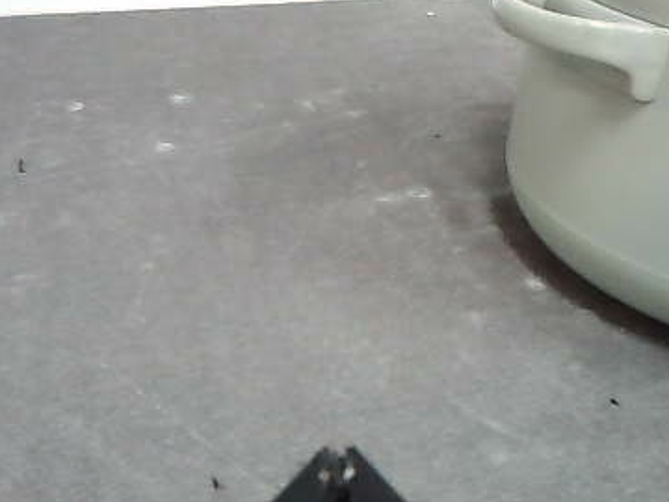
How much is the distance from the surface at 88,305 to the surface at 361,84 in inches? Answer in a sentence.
Between the surface at 88,305 and the surface at 361,84, the distance is 11.3 in.

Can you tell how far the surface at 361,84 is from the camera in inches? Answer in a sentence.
Judging by eye, the surface at 361,84 is 22.5 in from the camera.

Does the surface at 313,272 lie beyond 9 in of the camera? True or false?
True.

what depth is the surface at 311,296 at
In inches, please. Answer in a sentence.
The surface at 311,296 is at a depth of 14.1 in.

